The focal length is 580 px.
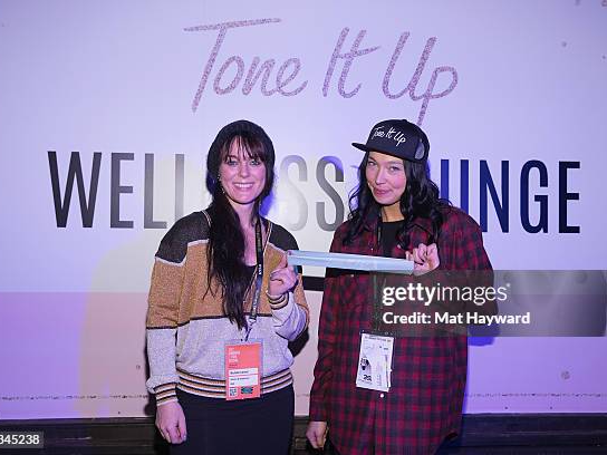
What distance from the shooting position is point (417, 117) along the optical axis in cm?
257

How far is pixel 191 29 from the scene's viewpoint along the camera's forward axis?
2498 mm

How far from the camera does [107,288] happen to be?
2.46 metres

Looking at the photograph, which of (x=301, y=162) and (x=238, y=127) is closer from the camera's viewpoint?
(x=238, y=127)

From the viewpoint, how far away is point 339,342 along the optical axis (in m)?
1.97

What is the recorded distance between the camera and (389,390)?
6.00 ft

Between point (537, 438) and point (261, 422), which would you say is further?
point (537, 438)

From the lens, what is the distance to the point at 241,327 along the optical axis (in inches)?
72.1

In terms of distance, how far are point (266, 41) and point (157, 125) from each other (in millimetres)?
589

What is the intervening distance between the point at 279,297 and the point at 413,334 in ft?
1.46

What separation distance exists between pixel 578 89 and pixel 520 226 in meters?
0.69

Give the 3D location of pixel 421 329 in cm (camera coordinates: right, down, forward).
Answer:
(38, 33, 187)

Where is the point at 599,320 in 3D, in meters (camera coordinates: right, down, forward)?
(1.35, 0.42, 2.65)

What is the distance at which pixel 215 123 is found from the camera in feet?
8.21

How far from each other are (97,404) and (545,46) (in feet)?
8.27

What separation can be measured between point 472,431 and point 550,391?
40cm

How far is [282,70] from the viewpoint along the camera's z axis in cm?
253

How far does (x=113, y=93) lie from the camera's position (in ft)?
8.09

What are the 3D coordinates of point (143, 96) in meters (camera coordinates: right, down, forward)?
(-0.68, -0.56, 2.48)

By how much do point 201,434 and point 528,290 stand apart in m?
1.60

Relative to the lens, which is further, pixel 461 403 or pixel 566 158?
pixel 566 158
